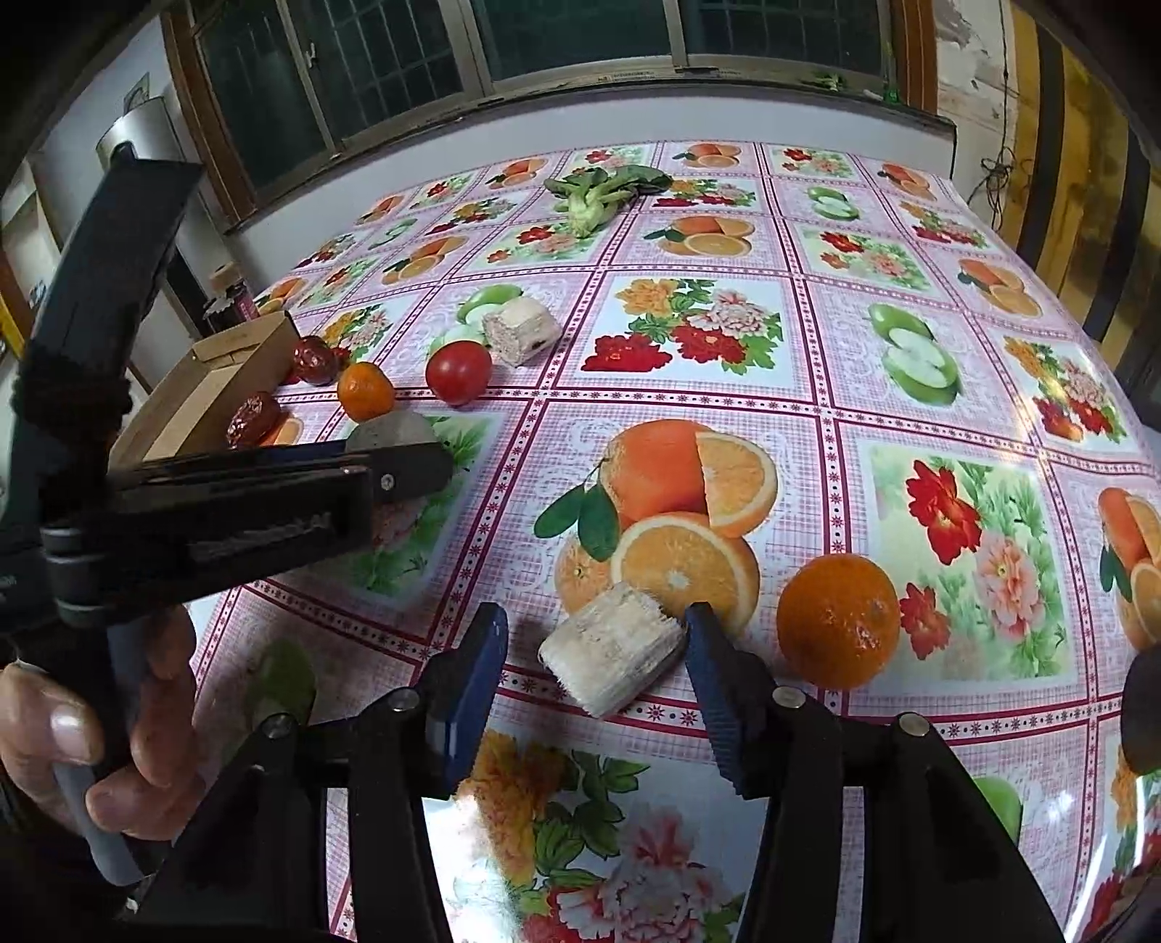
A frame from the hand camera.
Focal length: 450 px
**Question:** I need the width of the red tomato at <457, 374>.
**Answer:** About 1.2 in across.

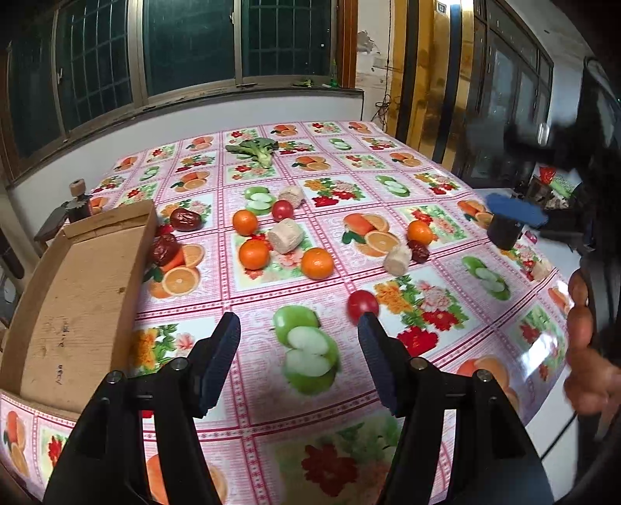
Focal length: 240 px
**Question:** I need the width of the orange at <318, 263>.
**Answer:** About 1.3 in across.

